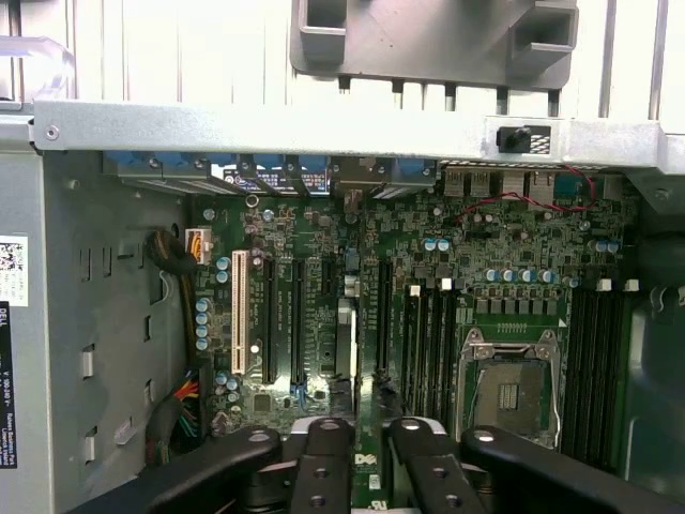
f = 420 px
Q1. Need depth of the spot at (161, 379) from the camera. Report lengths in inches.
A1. The spot at (161, 379) sits about 10.3 inches away.

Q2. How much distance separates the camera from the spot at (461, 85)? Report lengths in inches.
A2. It's roughly 12.4 inches from the lens.

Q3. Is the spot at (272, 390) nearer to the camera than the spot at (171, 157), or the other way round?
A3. The spot at (171, 157) is nearer.

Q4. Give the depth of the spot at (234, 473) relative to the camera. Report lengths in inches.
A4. 3.4 inches.

